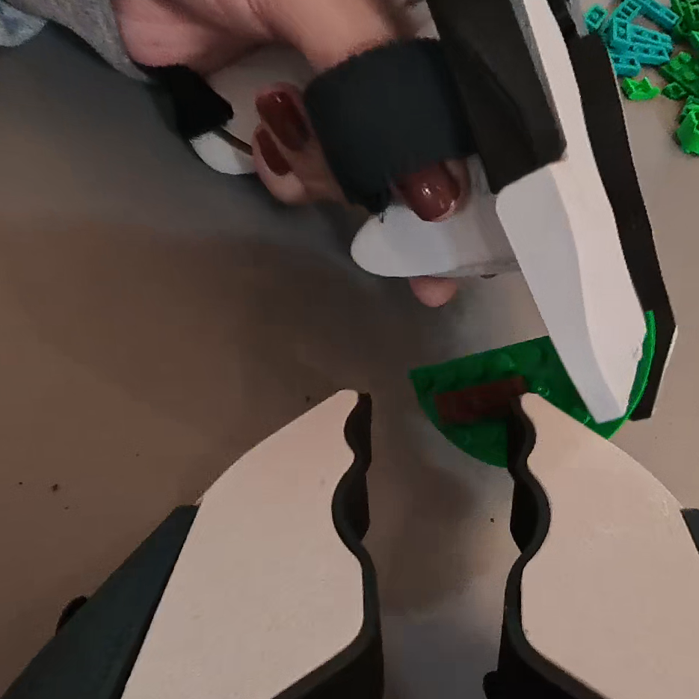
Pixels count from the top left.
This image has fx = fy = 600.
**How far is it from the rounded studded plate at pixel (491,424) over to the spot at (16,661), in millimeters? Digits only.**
113

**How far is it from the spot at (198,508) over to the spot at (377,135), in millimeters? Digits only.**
75

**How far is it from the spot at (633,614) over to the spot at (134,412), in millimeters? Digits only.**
128

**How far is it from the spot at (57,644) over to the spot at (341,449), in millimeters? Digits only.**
50

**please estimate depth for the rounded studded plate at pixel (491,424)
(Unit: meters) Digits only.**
0.142

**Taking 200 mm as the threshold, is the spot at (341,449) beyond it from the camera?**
Nope.

